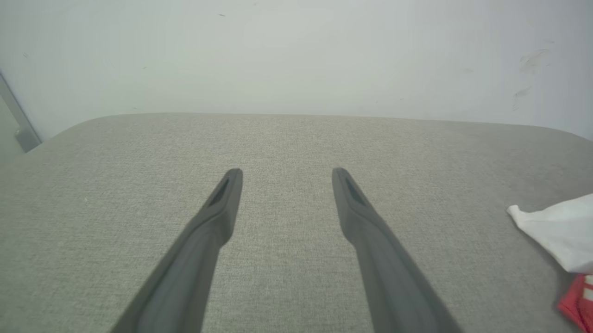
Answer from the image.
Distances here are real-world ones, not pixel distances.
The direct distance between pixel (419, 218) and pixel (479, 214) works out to 0.070 metres.
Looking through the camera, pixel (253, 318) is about 0.156 metres away.
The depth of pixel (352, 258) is 0.192 metres.
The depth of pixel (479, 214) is 0.237 metres.
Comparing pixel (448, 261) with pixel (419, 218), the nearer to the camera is pixel (448, 261).
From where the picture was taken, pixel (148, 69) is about 0.567 metres away.
